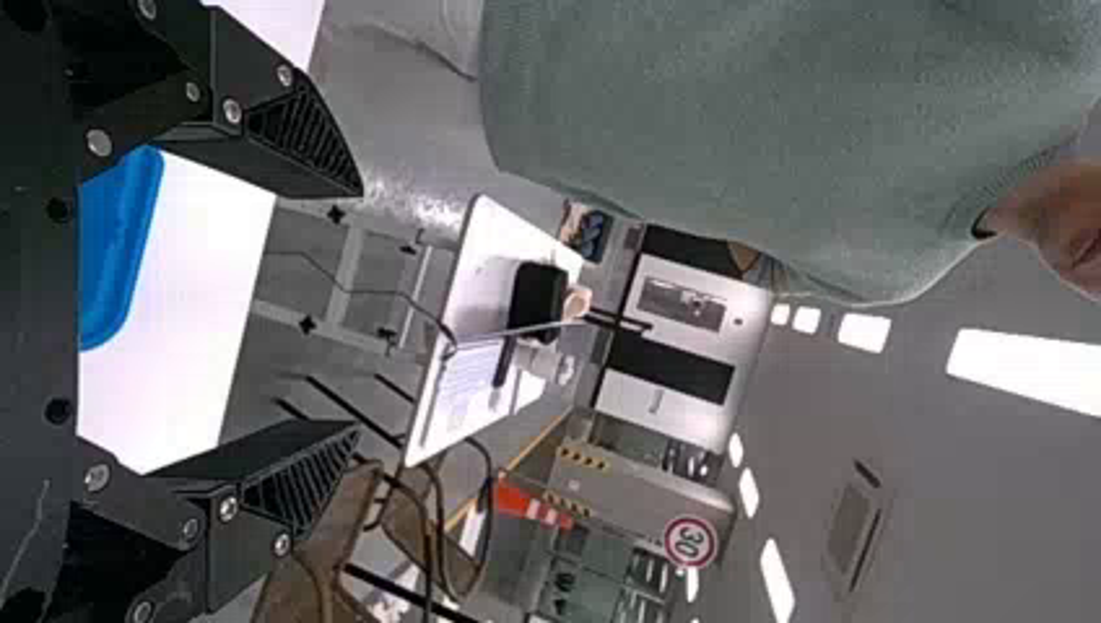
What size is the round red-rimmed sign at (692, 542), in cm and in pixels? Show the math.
Actual size: about 42.6 cm
Edge pixels: (666, 542), (717, 542)
Size in the image = 717 - 666 = 51 px
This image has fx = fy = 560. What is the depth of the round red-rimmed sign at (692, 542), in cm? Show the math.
Depth = focal length * actual size / size in the image = 560 * 42.6 / 51 = 467.8 cm
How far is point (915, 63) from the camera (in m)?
0.560
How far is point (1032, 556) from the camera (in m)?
2.246
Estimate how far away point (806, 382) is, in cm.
603.6
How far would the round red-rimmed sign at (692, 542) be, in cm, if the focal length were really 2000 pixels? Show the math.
Depth = focal length * actual size / size in the image = 2000 * 42.6 / 51 = 1670.6 cm
